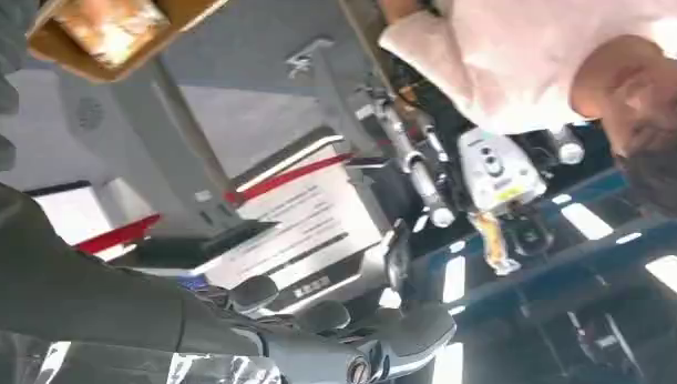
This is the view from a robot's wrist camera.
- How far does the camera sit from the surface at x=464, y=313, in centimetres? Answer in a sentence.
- From the lens, the surface at x=464, y=313 is about 382.1 cm away.
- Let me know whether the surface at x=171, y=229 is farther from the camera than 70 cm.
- Yes
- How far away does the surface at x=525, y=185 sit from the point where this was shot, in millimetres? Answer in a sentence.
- Measured from the camera, the surface at x=525, y=185 is 1944 mm away.
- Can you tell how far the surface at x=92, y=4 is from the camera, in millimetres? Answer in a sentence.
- The distance between the lens and the surface at x=92, y=4 is 291 mm.
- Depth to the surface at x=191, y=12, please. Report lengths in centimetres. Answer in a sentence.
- Measured from the camera, the surface at x=191, y=12 is 29.9 cm away.
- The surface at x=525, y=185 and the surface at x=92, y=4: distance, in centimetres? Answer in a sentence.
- From the surface at x=525, y=185 to the surface at x=92, y=4 it is 189.0 cm.
